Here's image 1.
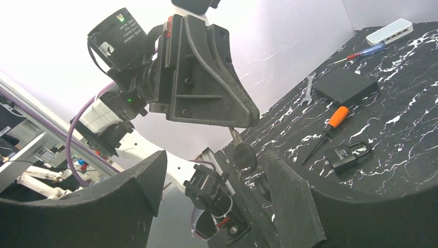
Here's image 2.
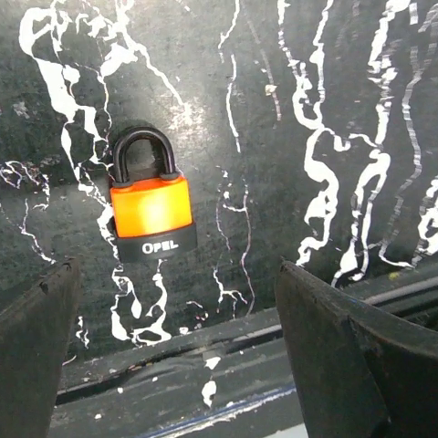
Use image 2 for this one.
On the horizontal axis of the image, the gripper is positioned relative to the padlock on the right.
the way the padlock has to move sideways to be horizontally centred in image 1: left.
